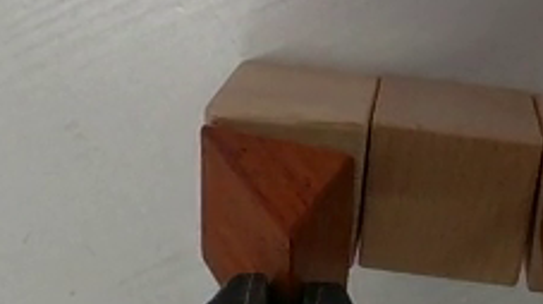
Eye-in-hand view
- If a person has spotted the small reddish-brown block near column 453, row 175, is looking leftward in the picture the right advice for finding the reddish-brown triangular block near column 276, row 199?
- yes
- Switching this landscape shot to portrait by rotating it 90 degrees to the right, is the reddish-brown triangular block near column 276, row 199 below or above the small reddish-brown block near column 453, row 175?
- above
